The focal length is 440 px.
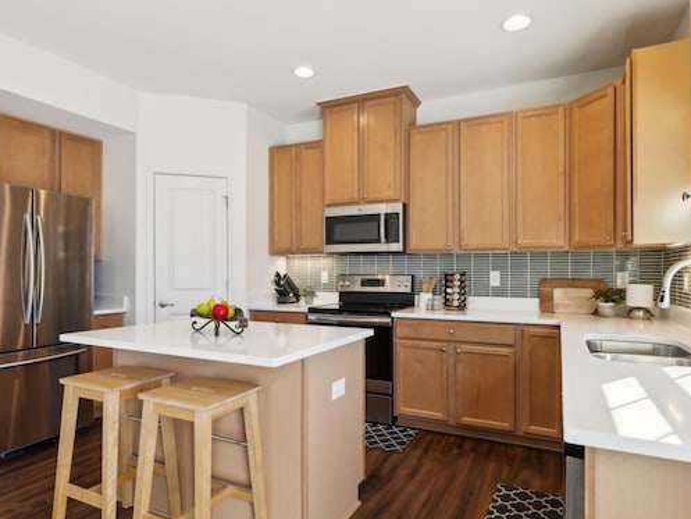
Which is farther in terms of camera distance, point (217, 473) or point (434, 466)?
point (434, 466)

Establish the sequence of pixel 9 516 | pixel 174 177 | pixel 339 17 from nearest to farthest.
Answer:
pixel 9 516 → pixel 339 17 → pixel 174 177

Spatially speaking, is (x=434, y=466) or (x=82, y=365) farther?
(x=82, y=365)

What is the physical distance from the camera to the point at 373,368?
337 centimetres

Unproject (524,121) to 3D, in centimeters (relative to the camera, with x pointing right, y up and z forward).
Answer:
(131, 100, 325)

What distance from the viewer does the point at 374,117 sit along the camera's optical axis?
370cm

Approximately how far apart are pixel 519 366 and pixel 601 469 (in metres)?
2.11

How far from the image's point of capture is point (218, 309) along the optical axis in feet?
6.66

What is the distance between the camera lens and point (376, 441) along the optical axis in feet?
9.84

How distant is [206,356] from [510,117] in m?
2.79

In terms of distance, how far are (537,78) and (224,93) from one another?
249cm

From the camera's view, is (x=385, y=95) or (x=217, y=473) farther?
(x=385, y=95)

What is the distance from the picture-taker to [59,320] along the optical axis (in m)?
2.98

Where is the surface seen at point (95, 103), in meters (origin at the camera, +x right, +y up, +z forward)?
(-1.87, 1.16, 3.33)

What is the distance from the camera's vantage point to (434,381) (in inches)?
124

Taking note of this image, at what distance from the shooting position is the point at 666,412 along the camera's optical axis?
3.34 ft

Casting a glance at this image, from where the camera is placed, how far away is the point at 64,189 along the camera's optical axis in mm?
3575

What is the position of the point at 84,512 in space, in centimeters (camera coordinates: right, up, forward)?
(-127, -123, 211)

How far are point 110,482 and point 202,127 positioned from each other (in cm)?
294

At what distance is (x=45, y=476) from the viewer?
2.50m

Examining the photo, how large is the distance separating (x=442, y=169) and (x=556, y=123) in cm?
85

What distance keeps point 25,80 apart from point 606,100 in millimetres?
3717

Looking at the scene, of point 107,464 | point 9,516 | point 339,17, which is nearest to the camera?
point 107,464
